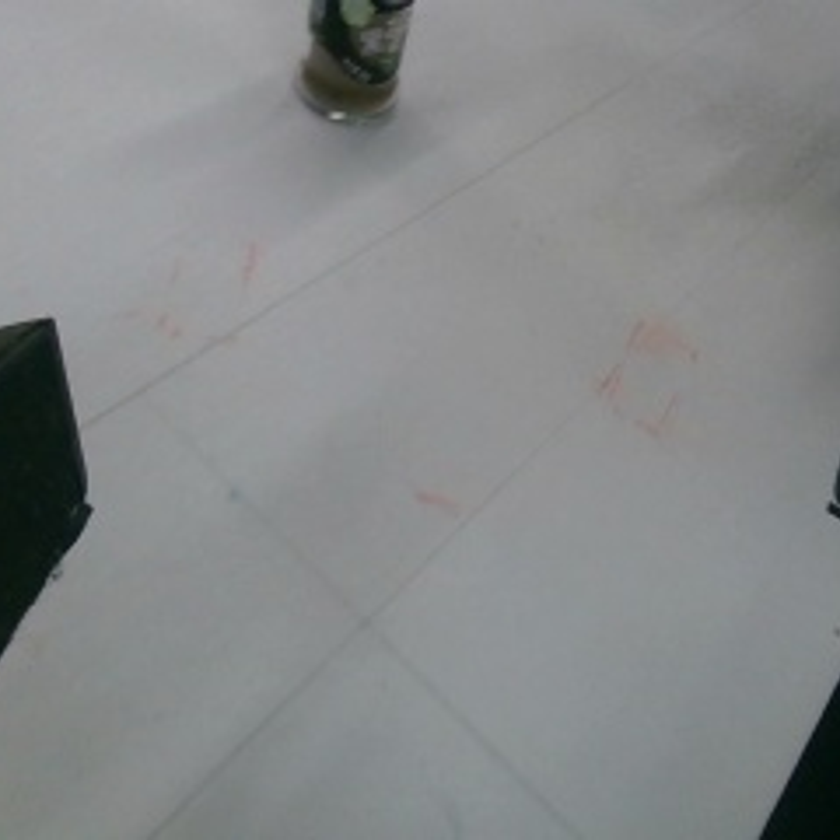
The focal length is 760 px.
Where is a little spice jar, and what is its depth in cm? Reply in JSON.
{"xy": [344, 96], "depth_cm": 28.8}
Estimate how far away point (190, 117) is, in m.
0.281
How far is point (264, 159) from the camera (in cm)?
27.8
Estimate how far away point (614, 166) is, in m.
0.323
